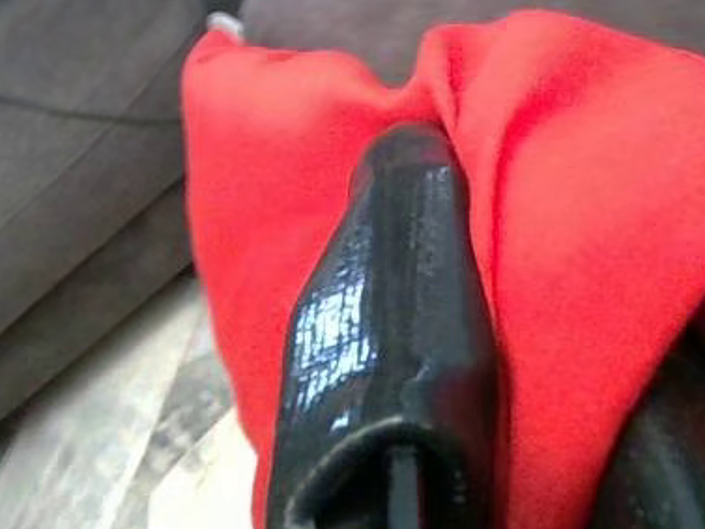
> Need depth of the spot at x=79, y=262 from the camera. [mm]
954 mm.
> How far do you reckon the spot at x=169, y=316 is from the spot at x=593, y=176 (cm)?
108.9 cm.
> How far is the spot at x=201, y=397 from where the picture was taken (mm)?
1013 mm.
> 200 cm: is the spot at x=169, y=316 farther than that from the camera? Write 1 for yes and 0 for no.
0
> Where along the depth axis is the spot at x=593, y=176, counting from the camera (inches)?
2.4 in.
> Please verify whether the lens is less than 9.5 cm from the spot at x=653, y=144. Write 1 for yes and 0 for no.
1
